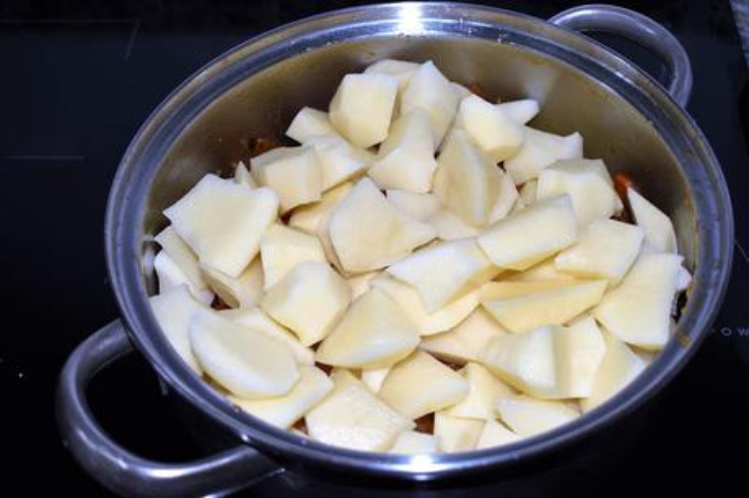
Prompt: how long the peeled potato chunk seen at [539, 301] in real life
Response: 49 millimetres

Prompt: The pile of potato seen at [416, 270] width?
Response: 218 millimetres

Prompt: What is the distance between the camera and the peeled potato chunk seen at [539, 301]?
Response: 603 millimetres

